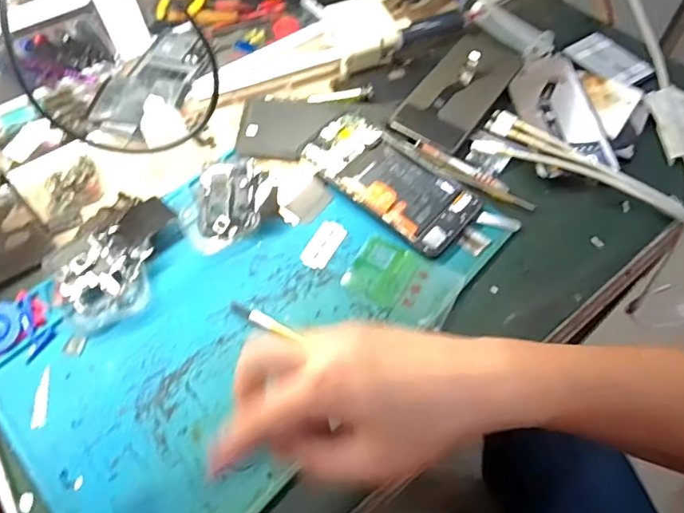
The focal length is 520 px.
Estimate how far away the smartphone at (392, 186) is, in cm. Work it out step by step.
Edges: (320, 130), (461, 235)
True size parallel to the image plane ≈ 15.6 cm
Apparent size = √((461 − 320)² + (235 − 130)²) = 176 px
Distance = focal length × true size ÷ apparent size = 520 × 15.6 ÷ 176 = 46.1 cm
